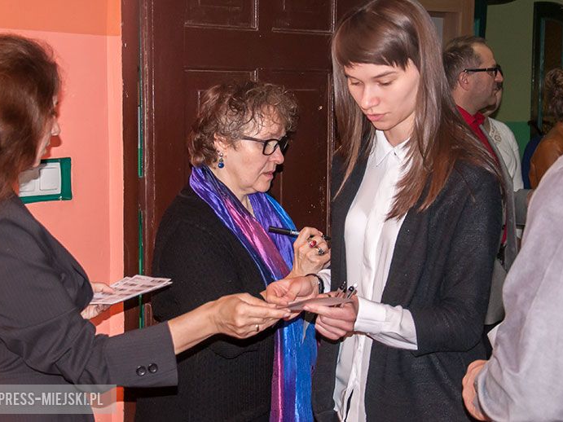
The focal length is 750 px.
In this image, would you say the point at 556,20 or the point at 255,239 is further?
the point at 556,20

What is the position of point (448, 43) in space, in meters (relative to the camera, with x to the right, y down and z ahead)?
(1.07, -1.07, 4.80)

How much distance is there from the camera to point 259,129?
8.73ft

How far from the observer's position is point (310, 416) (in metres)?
2.78

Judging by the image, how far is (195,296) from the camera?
2368 millimetres

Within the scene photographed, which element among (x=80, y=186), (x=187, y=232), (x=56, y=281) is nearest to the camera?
(x=56, y=281)

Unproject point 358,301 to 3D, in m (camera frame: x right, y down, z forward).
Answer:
(0.21, 0.24, 2.02)

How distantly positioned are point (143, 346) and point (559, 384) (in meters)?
1.09

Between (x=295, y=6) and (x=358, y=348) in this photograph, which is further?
(x=295, y=6)

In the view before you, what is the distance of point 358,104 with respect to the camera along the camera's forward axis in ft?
7.49

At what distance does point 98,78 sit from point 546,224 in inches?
88.5

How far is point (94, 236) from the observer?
3.16 metres

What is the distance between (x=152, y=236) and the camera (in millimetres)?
3137

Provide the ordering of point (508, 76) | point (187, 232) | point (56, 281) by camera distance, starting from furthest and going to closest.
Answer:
point (508, 76) → point (187, 232) → point (56, 281)

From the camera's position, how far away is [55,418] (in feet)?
6.55

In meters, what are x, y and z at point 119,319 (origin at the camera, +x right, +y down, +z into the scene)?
(-0.70, 0.47, 3.25)

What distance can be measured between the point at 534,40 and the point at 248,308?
21.5ft

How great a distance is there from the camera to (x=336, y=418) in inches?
88.9

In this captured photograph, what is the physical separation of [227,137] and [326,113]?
104cm

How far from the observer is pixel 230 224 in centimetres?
258

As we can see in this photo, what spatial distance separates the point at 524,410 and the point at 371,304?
694 millimetres

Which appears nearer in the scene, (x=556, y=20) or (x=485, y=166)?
(x=485, y=166)

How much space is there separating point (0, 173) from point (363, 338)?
108 centimetres
